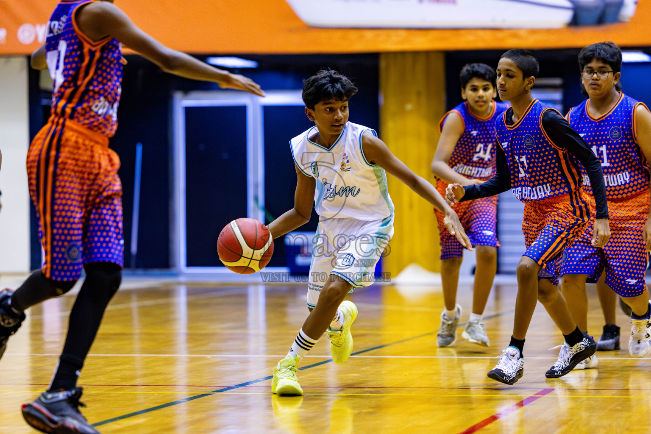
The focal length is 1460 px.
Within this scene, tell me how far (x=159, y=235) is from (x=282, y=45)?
648 centimetres

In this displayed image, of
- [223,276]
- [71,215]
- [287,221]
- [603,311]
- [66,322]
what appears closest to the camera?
[71,215]

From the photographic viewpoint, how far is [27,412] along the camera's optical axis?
16.2ft

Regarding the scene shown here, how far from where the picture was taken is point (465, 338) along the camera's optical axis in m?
10.2

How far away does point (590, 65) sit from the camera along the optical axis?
8273 millimetres

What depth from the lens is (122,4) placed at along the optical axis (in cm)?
1916

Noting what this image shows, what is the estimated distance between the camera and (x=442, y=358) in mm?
8977

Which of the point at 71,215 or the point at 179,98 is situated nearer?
the point at 71,215

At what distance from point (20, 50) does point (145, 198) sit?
17.0 feet

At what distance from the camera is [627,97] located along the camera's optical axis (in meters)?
8.36

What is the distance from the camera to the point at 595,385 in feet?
23.6

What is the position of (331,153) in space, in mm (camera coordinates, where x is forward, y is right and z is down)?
(7422, 31, -322)

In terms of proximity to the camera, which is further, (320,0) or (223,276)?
(223,276)

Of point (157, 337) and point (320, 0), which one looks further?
point (320, 0)

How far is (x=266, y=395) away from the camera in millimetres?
6922

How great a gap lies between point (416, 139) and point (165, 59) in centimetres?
1637

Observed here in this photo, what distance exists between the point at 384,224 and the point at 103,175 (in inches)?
93.6

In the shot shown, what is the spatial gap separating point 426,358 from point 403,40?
10.7 m

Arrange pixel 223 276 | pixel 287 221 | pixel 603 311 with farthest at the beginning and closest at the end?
pixel 223 276
pixel 603 311
pixel 287 221

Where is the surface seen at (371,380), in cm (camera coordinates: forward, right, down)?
(761, 24, 85)

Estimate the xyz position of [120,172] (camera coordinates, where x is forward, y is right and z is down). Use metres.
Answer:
(24.59, -3.45, -0.75)

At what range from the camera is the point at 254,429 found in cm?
555

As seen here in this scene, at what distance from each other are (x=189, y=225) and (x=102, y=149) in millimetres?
19354
